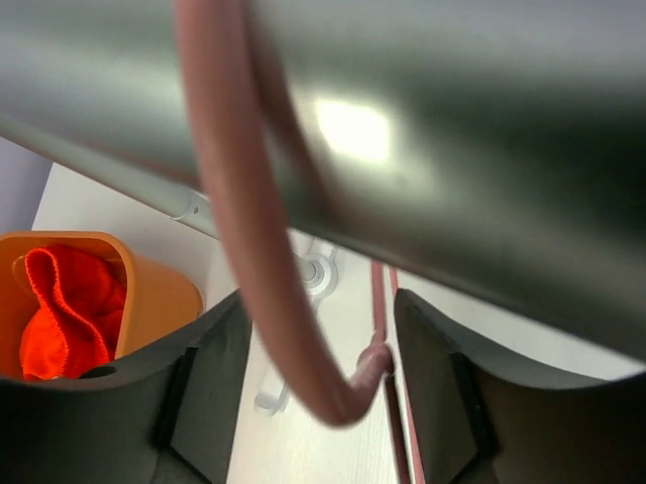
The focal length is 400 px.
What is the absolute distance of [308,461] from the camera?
0.485m

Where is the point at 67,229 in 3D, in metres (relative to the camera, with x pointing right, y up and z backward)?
(-0.465, 0.030, -0.700)

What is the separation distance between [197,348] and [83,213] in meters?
0.737

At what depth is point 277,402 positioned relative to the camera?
513 mm

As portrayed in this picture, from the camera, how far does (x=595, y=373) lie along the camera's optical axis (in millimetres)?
420

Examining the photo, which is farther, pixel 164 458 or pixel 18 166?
pixel 18 166

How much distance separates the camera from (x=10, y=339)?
55.2 centimetres

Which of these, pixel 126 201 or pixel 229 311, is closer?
pixel 229 311

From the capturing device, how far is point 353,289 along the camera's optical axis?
1.708 feet

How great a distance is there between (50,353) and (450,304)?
20.80 inches

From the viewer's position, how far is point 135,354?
0.087m

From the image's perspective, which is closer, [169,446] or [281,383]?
[169,446]

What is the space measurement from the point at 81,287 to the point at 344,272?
0.352 metres

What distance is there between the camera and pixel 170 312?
19.23 inches

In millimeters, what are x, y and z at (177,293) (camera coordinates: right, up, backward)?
(-193, -61, -508)

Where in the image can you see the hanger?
(227,222)

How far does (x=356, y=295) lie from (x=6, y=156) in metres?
0.700

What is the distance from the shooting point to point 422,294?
49.4cm
